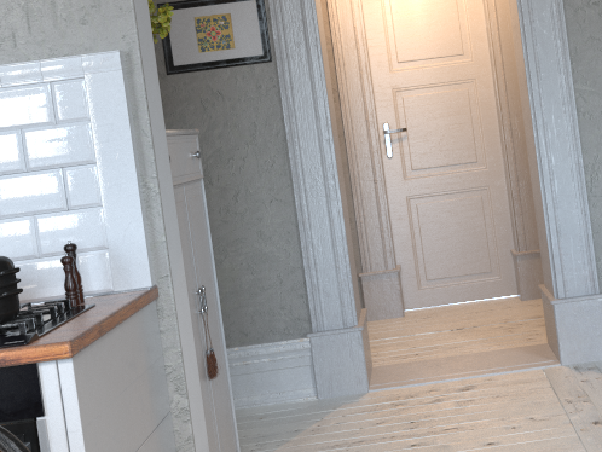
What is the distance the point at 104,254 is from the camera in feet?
10.1

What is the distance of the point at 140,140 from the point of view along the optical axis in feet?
10.1

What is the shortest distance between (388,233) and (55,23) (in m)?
3.99

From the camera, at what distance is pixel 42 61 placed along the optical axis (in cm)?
303

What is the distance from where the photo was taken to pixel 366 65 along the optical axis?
675cm

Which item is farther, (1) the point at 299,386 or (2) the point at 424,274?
(2) the point at 424,274

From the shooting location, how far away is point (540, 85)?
15.9 feet

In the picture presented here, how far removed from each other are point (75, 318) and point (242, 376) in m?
2.51

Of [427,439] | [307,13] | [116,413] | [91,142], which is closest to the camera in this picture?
[116,413]

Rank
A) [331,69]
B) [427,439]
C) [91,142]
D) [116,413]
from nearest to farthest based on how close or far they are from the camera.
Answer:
[116,413], [91,142], [427,439], [331,69]

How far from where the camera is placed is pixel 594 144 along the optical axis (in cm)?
487

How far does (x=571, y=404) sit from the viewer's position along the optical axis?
4285 mm

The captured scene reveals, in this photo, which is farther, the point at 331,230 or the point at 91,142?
the point at 331,230

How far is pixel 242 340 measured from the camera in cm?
512

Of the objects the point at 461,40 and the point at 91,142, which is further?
the point at 461,40

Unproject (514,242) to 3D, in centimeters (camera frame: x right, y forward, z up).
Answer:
(138, 685, -11)

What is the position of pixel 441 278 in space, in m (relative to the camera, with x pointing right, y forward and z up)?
(0.92, 6.98, -0.35)

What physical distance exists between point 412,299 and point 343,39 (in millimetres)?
1742

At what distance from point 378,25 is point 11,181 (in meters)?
4.16

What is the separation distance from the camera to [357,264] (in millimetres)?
6853

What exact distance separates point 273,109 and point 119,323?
2449mm

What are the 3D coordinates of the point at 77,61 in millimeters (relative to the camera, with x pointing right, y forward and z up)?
(-607, 3025, 456)

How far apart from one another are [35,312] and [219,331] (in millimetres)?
1126
